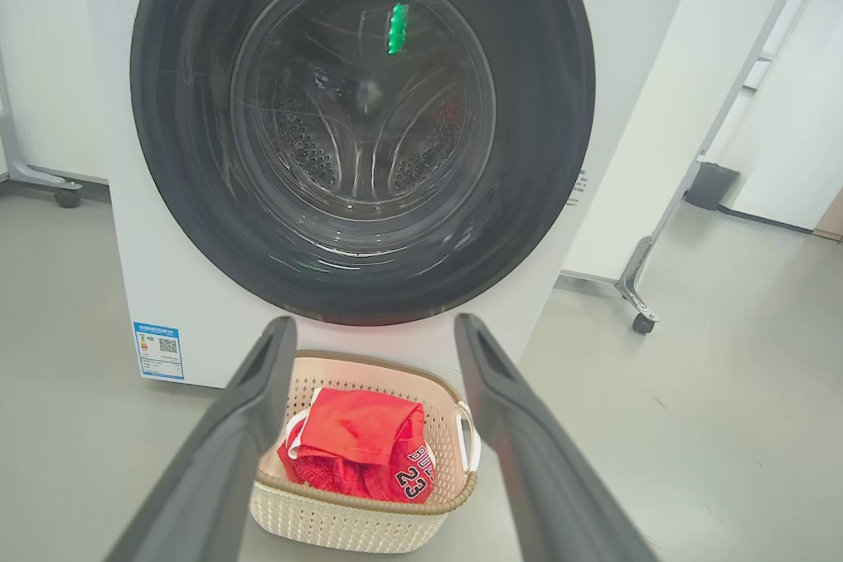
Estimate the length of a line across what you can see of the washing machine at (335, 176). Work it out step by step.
True size ≈ 54.7 cm
Endpoints: (109, 176), (601, 176)
Apparent size = 601 − 109 = 492 px
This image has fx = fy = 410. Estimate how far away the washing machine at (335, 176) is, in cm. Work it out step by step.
Distance = focal length × true size ÷ apparent size = 410 × 54.7 ÷ 492 = 45.6 cm
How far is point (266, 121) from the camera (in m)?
0.451
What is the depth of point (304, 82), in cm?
44.3
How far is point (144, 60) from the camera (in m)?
0.378
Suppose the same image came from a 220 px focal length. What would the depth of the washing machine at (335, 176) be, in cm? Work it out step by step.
Distance = focal length × true size ÷ apparent size = 220 × 54.7 ÷ 492 = 24.5 cm
